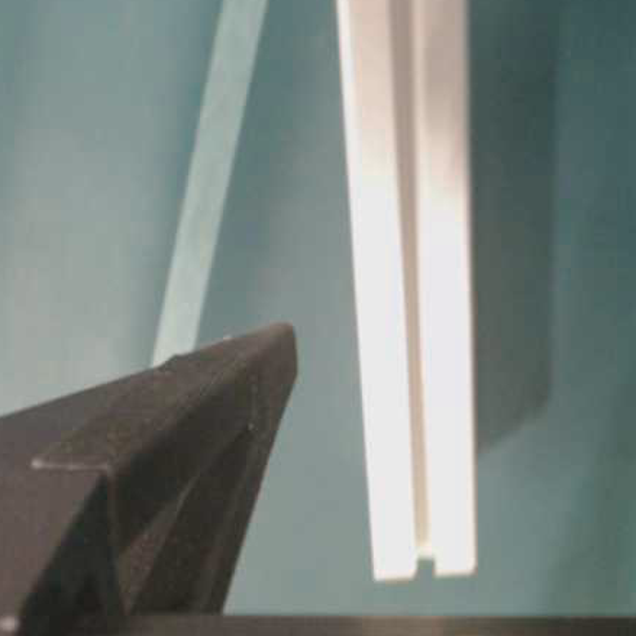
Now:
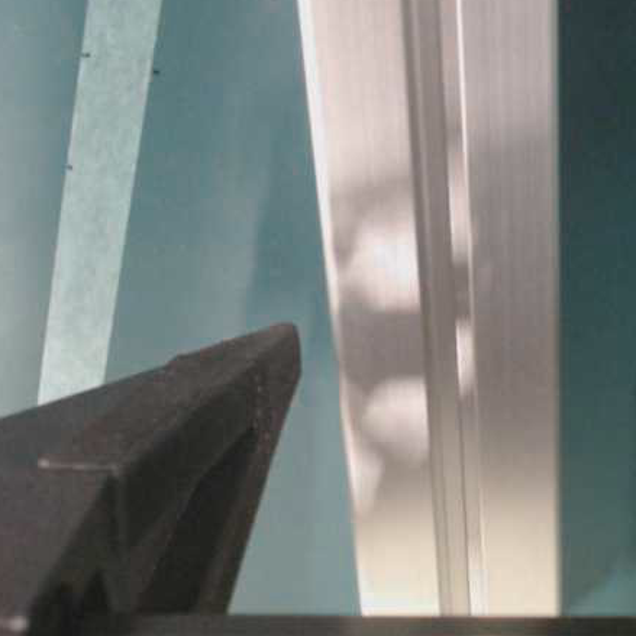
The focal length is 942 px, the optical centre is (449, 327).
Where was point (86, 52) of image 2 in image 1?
[209, 81]
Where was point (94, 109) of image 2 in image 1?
[212, 113]
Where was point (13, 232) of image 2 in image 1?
[159, 186]
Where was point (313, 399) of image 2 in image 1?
[334, 295]
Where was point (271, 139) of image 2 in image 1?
[314, 134]
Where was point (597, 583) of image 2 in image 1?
[513, 424]
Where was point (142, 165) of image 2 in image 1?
[238, 147]
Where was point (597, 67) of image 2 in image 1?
[508, 95]
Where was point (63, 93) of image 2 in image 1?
[194, 104]
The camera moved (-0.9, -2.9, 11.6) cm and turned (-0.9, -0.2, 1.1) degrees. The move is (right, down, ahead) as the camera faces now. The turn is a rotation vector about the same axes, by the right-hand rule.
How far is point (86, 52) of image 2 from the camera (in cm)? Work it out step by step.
Match in image 1: (209, 81)
Lens distortion: small
Without the rotation = (209, 81) rotated by (0.9, 0.2, -1.1) degrees = (207, 70)
Disparity in x = 207 − 86 = 121 px
Pixels from centre = 207 − 449 = -242 px
Depth = (focal length × move right − pixels from centre × move ahead) / disparity = (942 × (-0.9) − (-242) × 11.6) / 121 = (-847.8 − (-2807.2)) / 121 = 1959.4 / 121 = 16.2 cm
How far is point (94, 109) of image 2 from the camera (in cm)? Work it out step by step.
Match in image 1: (212, 113)
Lens distortion: small
Without the rotation = (212, 113) rotated by (0.9, 0.2, -1.1) degrees = (210, 102)
Disparity in x = 210 − 94 = 116 px
Pixels from centre = 210 − 449 = -239 px
Depth = (focal length × move right − pixels from centre × move ahead) / disparity = (942 × (-0.9) − (-239) × 11.6) / 116 = (-847.8 − (-2772.4)) / 116 = 1924.6 / 116 = 16.6 cm
